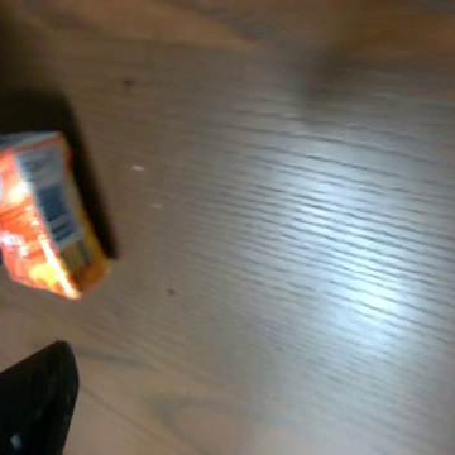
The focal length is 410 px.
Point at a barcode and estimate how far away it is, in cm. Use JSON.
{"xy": [53, 204], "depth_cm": 17.6}
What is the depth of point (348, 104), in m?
0.127
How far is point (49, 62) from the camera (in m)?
0.169
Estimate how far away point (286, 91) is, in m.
0.134
